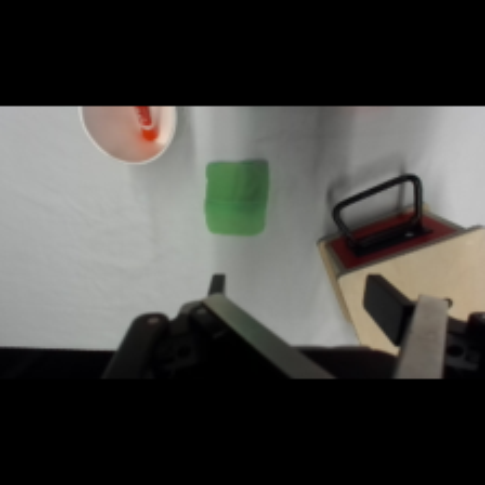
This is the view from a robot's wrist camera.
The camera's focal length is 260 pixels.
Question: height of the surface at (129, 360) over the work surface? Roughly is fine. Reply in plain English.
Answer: It's 0.30 m up.

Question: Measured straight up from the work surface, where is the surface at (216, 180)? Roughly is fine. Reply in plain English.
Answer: Its height is 0.03 m.

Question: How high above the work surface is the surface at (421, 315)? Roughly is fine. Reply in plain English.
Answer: Its height is 0.28 m.

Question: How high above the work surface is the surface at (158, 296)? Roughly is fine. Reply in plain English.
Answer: It's 0.00 m up.

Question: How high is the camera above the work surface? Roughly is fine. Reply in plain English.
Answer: It's 0.36 m up.

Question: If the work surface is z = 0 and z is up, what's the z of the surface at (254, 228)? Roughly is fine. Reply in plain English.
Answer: It's 0.03 m up.

